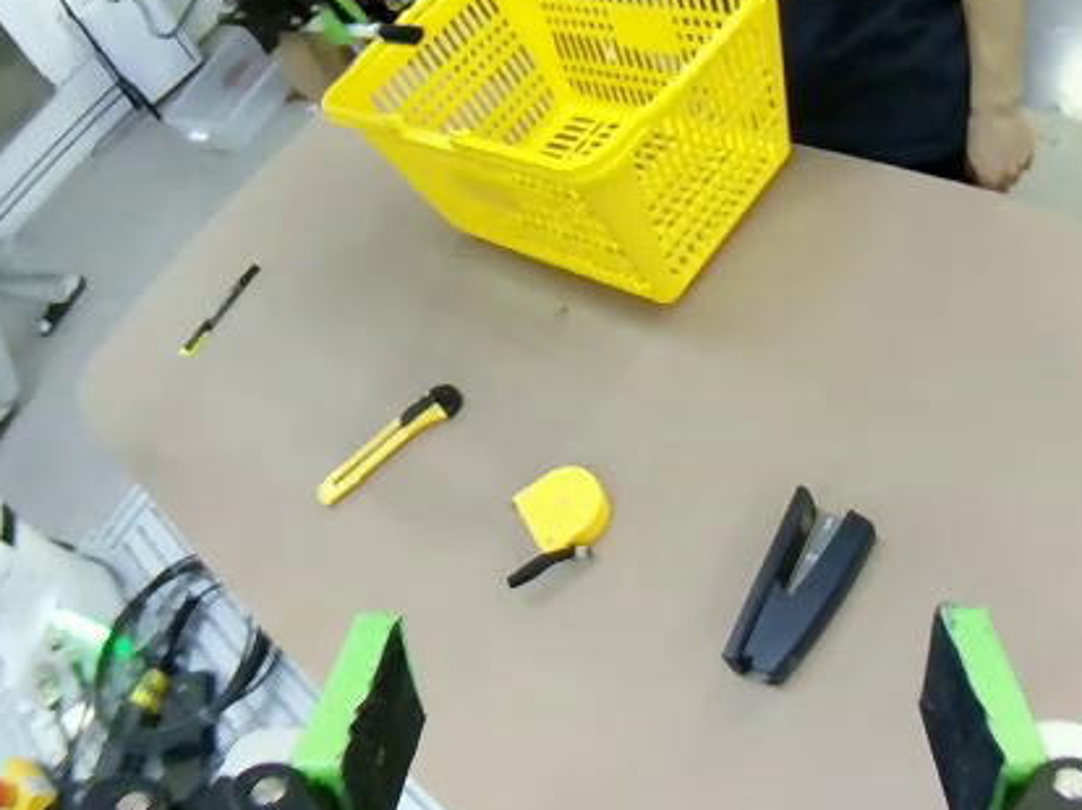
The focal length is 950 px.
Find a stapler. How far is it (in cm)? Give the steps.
Location: (819, 550)
Edges: (758, 573), (832, 611)
Size in pixels = sqrt((832 - 758)**2 + (611 - 573)**2) = 83 px
True size ~ 5.0 cm
Distance = focal length * true size / size in pixels = 950 * 5.0 / 83 = 57.2 cm
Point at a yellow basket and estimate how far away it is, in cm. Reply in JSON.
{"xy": [586, 113], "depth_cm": 94.2}
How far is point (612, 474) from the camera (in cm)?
67.0
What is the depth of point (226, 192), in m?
3.04
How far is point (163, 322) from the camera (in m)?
1.01
